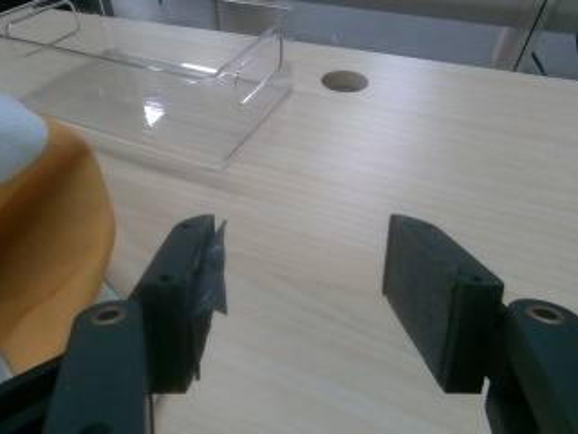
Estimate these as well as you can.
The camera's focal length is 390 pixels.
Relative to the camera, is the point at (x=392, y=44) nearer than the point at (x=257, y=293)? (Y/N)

N

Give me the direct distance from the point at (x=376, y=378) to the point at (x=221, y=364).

Approximately 8.0 cm

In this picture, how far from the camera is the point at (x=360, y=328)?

Approximately 21.9 cm

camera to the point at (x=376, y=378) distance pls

Approximately 20.0 cm

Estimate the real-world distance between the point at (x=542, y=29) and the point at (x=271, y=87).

Approximately 138.0 cm

